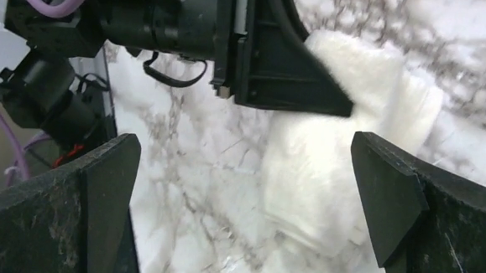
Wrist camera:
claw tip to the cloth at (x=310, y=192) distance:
0.126 metres
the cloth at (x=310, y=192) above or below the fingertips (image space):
below
